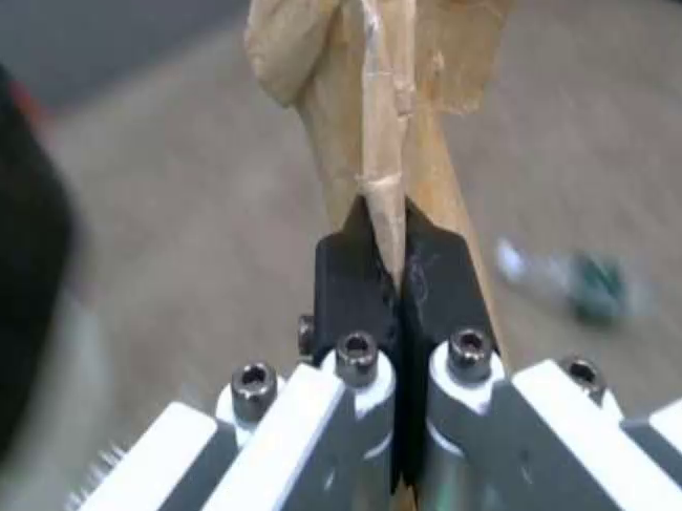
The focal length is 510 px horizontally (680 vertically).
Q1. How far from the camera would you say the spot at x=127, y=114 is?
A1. 89.2 cm

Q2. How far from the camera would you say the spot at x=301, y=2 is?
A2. 14.1 cm

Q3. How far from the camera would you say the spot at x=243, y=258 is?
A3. 72.6 cm

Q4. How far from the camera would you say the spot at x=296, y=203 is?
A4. 78.9 cm

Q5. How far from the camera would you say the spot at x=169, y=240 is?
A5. 73.7 cm

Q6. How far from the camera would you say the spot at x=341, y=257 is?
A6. 11.9 cm

